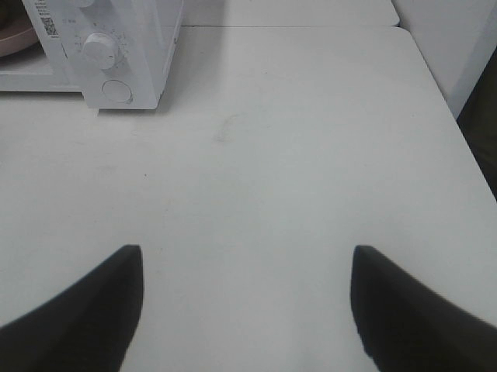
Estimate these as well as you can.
sideways move to the microwave at (117, 54) = 5.7 inches to the left
the microwave at (117, 54) distance from viewpoint = 17.7 inches
